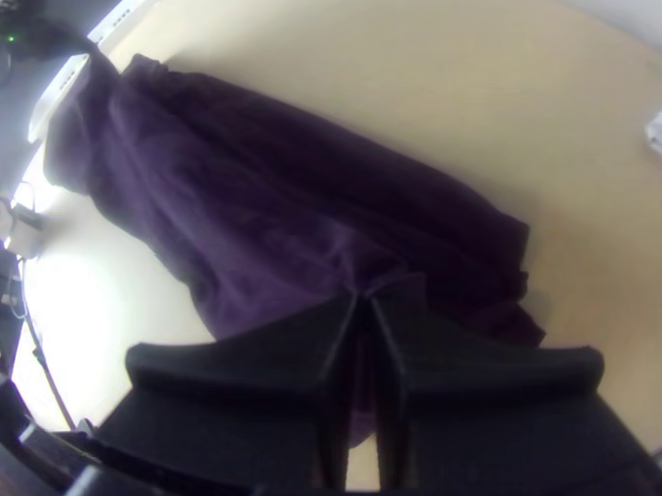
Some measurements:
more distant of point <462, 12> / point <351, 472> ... point <462, 12>
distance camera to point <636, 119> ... 19 centimetres
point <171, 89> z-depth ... 30 centimetres
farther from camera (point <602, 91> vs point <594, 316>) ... point <602, 91>
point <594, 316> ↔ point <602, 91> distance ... 21 centimetres
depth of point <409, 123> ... 25 centimetres
